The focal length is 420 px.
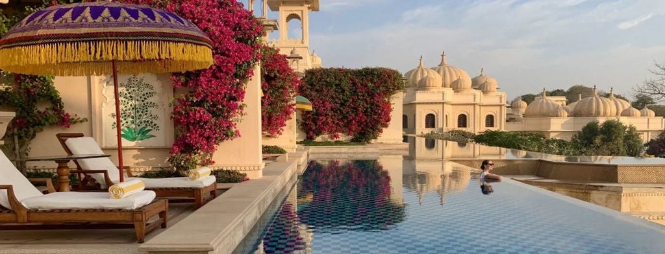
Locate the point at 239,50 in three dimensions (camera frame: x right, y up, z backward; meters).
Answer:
(-1.39, 1.14, -6.32)

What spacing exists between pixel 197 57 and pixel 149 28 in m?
0.55

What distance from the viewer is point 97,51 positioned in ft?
11.7

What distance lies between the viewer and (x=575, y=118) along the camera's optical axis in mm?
39219

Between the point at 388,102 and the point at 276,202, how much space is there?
13.3m

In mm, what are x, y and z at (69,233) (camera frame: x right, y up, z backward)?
(-2414, -979, -3861)

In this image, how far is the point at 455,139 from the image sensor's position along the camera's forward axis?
27.7 meters

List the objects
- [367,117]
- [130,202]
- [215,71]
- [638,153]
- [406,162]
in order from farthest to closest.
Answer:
[638,153] → [367,117] → [406,162] → [215,71] → [130,202]

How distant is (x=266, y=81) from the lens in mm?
11531

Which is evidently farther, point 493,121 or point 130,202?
point 493,121

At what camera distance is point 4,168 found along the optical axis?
4.00m

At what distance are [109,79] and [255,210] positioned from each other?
352 cm

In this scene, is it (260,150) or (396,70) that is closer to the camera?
(260,150)

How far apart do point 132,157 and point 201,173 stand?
7.22 ft

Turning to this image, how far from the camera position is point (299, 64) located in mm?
21812

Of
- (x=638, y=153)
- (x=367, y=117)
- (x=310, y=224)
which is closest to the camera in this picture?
(x=310, y=224)

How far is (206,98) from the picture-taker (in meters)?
6.31

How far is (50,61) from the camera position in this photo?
361 cm

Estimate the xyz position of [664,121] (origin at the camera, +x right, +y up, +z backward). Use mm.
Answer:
(33740, 561, -42781)

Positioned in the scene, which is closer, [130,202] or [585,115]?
[130,202]

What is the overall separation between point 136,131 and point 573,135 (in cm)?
3975

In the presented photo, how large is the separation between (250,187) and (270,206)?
0.42 metres

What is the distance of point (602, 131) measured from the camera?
104 ft
